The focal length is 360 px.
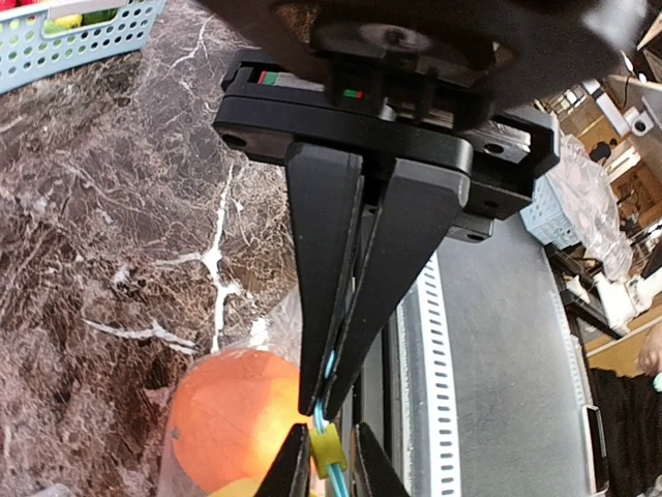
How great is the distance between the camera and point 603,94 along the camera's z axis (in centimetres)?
49.3

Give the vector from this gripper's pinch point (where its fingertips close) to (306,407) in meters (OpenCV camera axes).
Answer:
(-0.007, -0.007, 0.007)

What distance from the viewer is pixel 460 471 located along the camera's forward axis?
255 mm

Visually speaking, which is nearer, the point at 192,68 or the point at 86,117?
the point at 86,117

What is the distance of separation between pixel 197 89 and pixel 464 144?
0.332m

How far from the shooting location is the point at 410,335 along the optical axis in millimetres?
307

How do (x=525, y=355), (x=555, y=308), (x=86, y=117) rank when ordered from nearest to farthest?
(x=86, y=117)
(x=525, y=355)
(x=555, y=308)

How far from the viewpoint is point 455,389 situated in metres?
0.303

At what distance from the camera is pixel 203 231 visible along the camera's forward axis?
9.96 inches

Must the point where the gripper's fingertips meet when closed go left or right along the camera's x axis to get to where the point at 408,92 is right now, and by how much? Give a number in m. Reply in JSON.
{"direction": "right", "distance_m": 0.020}

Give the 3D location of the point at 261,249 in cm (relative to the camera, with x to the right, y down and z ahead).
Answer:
(-4.7, -0.1, 27.4)

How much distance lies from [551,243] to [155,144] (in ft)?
2.373

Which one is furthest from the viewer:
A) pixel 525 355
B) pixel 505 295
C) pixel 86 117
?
pixel 505 295

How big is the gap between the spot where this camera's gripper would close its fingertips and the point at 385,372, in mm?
194

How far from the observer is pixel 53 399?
0.467 feet

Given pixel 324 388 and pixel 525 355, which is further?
pixel 525 355

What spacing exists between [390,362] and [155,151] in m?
0.262

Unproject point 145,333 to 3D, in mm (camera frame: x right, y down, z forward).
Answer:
(-107, 51, 193)

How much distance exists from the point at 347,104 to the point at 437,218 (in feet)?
0.120

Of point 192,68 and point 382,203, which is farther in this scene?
point 192,68

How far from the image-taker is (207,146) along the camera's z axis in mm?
298

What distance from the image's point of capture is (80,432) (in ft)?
0.467

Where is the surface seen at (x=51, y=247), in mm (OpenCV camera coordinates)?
(-173, -1, 181)

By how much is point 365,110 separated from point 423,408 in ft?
0.867

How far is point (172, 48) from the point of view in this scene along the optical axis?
34.8 centimetres

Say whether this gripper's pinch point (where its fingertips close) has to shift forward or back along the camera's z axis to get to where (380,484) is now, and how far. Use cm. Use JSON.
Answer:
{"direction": "back", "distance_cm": 3.2}

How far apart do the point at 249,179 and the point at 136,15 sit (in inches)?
8.33
